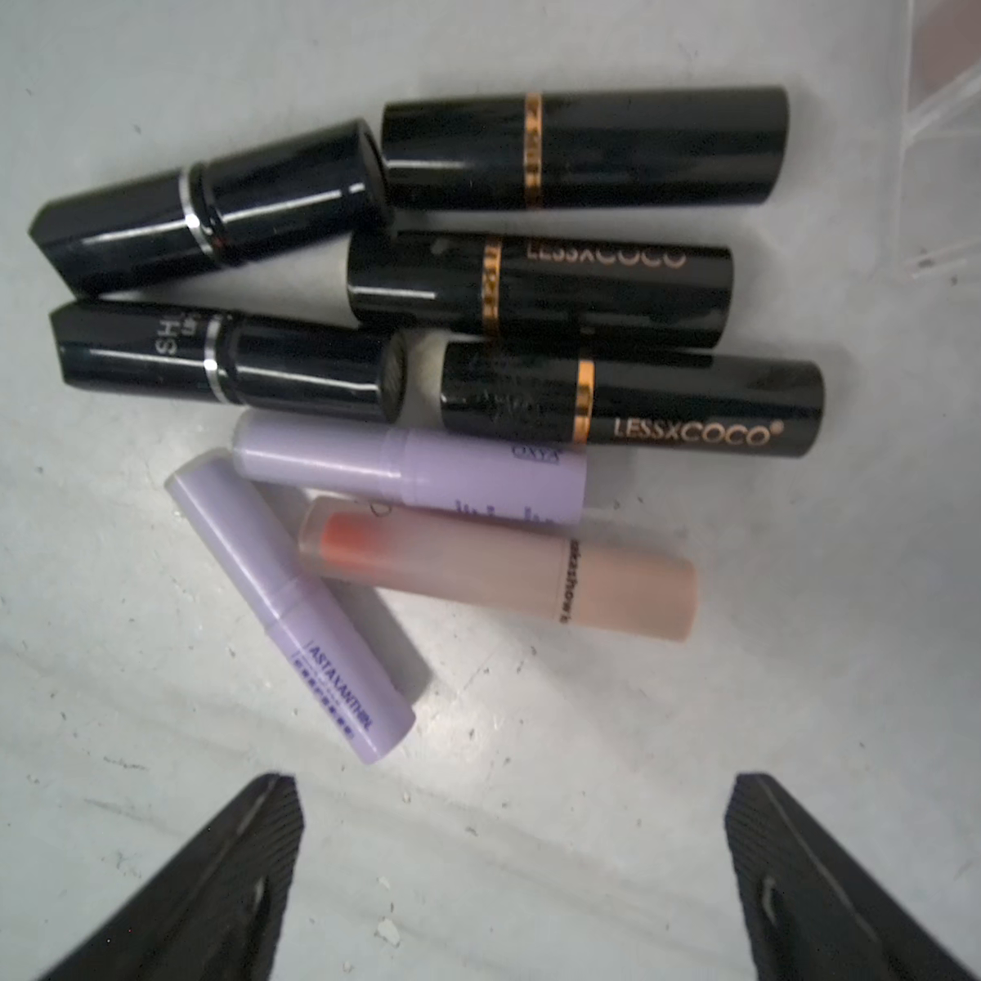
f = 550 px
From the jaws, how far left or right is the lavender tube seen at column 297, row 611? Left: 0.052 m
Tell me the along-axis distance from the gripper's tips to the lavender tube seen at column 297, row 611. 0.043 m
